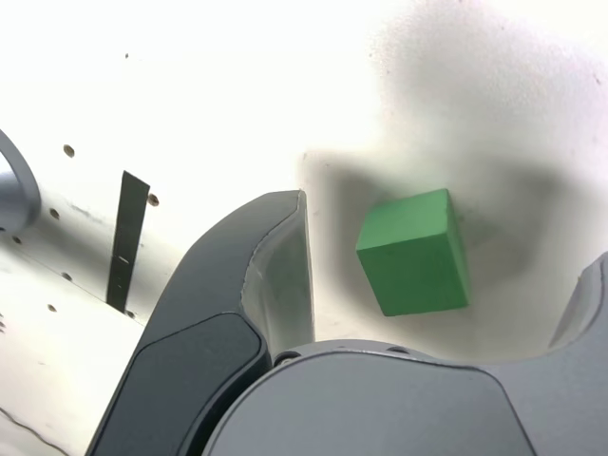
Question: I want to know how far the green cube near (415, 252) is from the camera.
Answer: 0.154 metres

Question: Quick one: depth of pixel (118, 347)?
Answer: 0.362 metres

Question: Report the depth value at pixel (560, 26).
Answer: 0.133 metres

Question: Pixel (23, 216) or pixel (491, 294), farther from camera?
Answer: Pixel (23, 216)

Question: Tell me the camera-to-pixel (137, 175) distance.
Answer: 0.233 metres

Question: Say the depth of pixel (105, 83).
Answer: 0.204 metres

